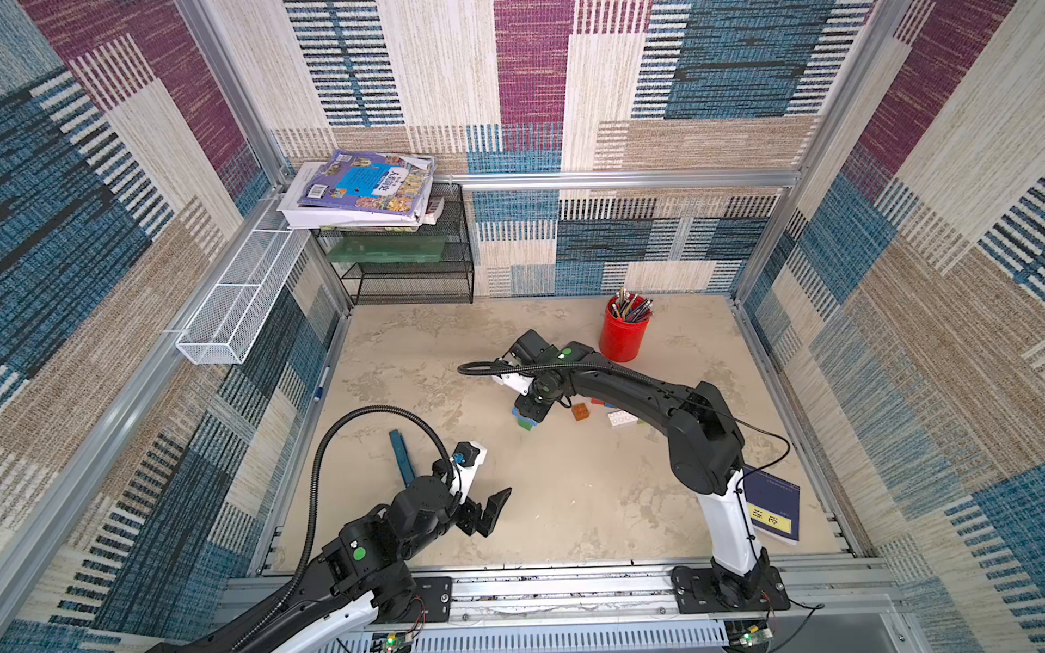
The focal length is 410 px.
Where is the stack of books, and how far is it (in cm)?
(350, 191), 81.0 cm
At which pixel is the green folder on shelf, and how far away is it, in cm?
(340, 248), 102.7 cm
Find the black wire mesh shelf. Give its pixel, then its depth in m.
(428, 262), 0.961 m
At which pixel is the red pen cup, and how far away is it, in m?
(626, 318), 1.042 m
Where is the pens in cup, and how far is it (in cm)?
(631, 307), 104.0 cm
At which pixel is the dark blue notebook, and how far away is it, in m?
(774, 505), 0.847 m
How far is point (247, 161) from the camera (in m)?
0.858
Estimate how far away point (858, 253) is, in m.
0.823
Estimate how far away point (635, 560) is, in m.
0.805
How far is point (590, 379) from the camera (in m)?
0.636
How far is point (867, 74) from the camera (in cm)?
78.7
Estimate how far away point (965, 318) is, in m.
0.624
